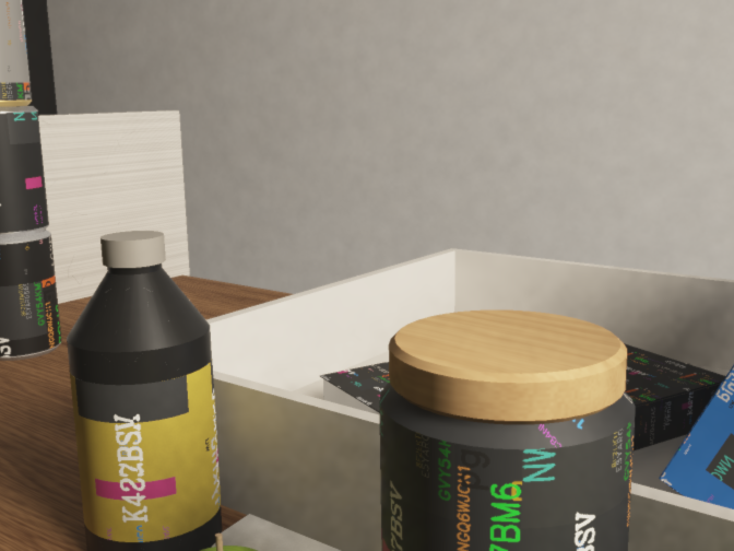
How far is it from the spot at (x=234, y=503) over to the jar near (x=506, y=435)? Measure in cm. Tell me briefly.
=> Just about 27.4 cm.
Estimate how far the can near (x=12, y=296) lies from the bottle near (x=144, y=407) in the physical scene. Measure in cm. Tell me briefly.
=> Around 39.7 cm.
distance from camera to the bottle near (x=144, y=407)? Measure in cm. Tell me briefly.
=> 39.2 cm.
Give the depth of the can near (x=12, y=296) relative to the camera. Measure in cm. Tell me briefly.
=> Depth: 73.0 cm.
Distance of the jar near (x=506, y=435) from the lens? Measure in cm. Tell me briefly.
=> About 23.3 cm from the camera.
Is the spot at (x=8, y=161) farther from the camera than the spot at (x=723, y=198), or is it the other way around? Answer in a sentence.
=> My answer is the spot at (x=723, y=198).
